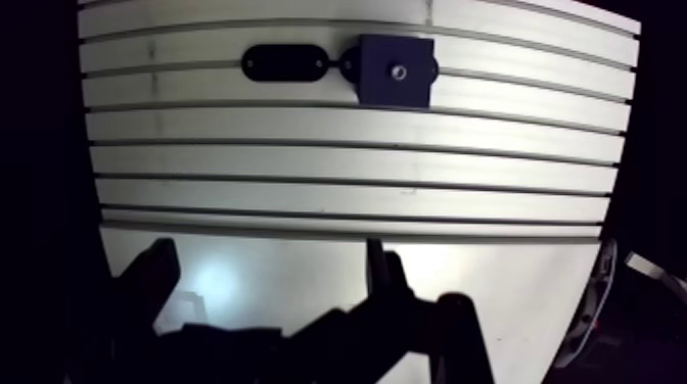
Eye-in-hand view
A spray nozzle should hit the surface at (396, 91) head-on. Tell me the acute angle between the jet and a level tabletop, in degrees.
88 deg
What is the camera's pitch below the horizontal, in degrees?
70 deg
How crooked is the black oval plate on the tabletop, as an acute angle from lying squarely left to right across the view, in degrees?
2 deg
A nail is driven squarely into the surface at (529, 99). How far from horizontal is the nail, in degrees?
90 deg
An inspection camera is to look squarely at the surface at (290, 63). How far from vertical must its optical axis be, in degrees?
17 deg
